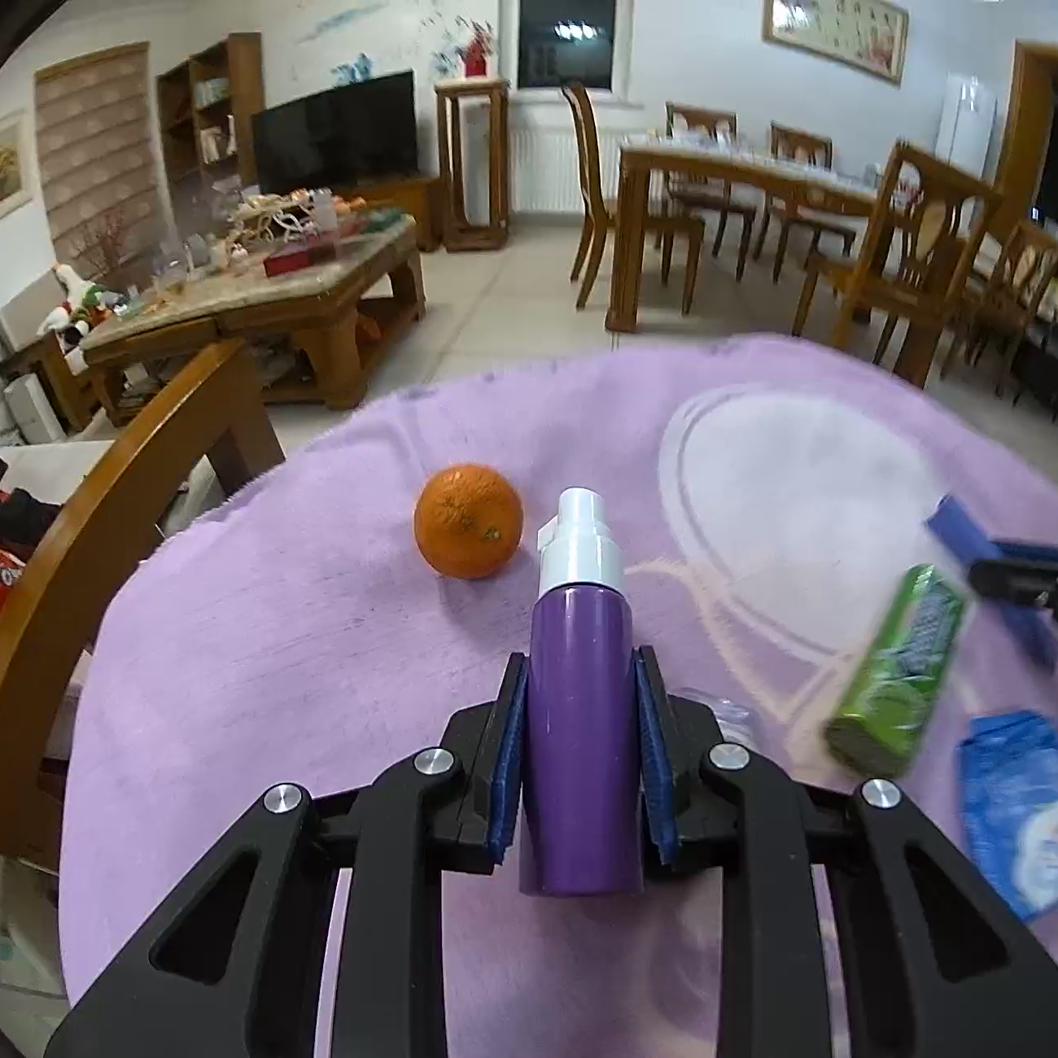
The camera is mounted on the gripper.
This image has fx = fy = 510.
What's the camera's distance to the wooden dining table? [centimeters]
127.3
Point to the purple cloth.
(285, 652)
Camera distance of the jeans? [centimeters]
jeans not found
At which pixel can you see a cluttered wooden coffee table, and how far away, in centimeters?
(268, 302), 110.1 cm
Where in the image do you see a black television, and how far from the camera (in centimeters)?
(335, 153), 206.4 cm
